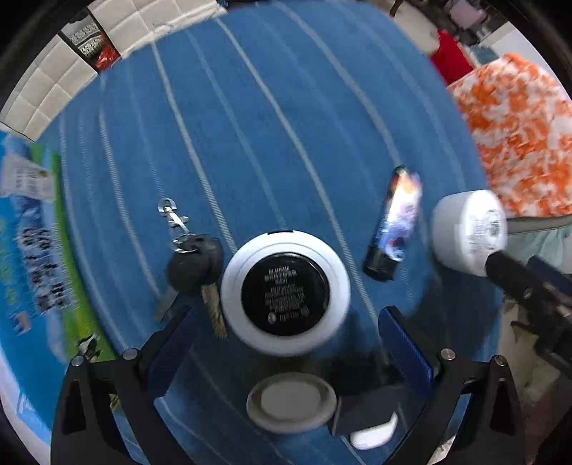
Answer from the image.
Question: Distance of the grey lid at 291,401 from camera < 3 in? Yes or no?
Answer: no

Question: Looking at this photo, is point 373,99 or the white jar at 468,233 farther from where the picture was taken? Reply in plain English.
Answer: Given point 373,99 and the white jar at 468,233, the farther one from the lens is point 373,99.

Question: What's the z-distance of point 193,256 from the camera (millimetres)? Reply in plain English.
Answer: The camera is separated from point 193,256 by 129 mm.

